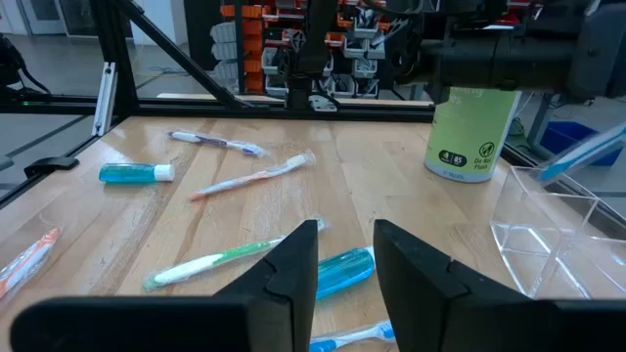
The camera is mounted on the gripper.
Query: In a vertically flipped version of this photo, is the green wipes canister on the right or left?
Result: right
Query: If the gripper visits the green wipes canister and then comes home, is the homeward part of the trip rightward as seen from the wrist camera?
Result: no
